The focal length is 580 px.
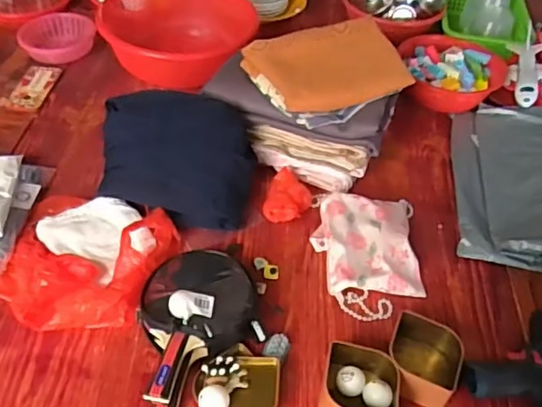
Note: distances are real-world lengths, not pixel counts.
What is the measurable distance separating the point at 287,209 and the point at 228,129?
0.174 meters

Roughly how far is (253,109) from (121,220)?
308mm

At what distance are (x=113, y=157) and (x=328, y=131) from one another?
37.5cm

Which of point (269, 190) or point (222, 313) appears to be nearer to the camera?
point (222, 313)

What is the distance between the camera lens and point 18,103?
120.4cm

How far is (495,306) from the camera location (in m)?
0.922

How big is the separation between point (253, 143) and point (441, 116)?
0.454 meters

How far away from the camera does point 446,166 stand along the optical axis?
1.148 metres

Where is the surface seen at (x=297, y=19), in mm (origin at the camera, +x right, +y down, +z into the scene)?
(70, -488, 1541)

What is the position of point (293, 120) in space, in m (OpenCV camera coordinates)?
(0.039, -0.147, 1.031)

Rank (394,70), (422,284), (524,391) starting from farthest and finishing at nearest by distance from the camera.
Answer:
(394,70) > (422,284) > (524,391)

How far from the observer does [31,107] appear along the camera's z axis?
119.5cm

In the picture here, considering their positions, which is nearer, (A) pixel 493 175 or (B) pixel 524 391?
(B) pixel 524 391

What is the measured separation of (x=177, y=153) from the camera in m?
0.979

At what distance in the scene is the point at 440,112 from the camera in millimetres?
1252

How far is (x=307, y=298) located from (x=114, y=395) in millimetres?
319

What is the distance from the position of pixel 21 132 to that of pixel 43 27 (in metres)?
0.368

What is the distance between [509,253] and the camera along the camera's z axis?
95.9cm

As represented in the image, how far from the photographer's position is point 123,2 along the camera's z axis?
1.454 metres

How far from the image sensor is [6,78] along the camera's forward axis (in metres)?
1.271

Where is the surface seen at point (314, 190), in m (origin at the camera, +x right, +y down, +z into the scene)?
(0.082, -0.024, 1.096)

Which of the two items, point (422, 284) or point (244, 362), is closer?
point (244, 362)

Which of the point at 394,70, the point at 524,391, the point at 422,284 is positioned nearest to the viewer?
the point at 524,391
